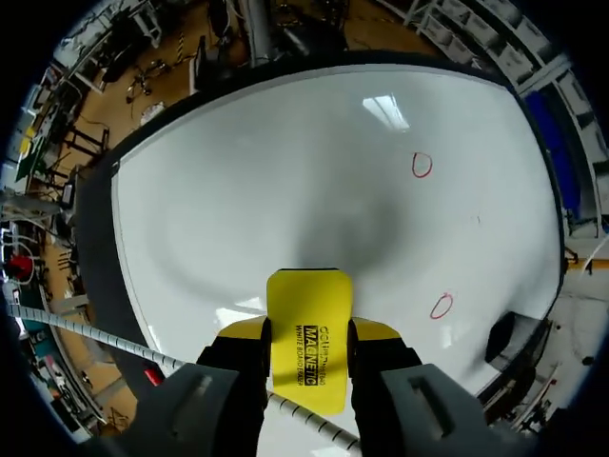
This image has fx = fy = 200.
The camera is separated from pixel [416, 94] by 19.4 cm.
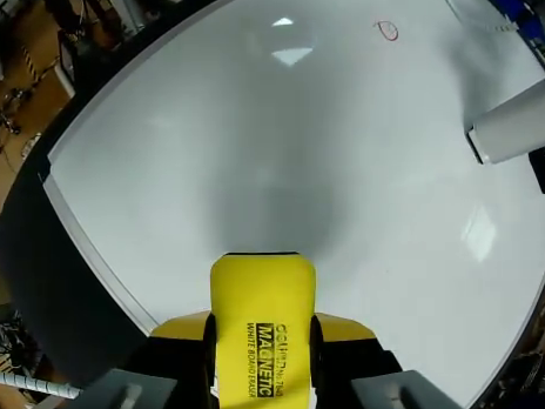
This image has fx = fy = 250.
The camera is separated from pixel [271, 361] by 9.4 cm.
